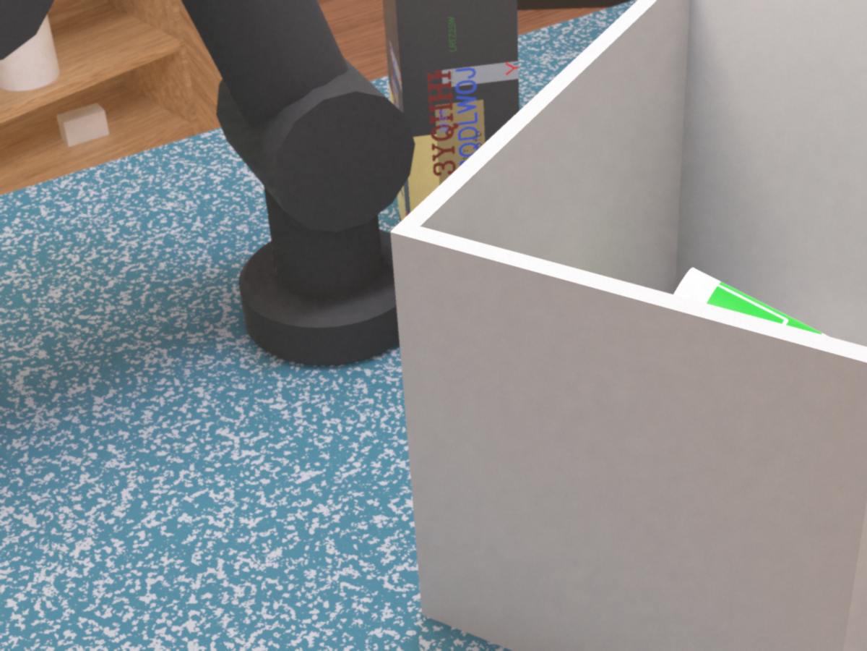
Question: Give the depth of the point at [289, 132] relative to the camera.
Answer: About 79.9 cm

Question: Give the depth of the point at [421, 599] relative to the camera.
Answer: About 72.4 cm

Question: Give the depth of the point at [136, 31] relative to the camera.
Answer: About 218.3 cm

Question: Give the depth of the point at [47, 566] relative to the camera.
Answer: About 77.1 cm

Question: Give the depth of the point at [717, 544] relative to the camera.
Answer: About 60.1 cm

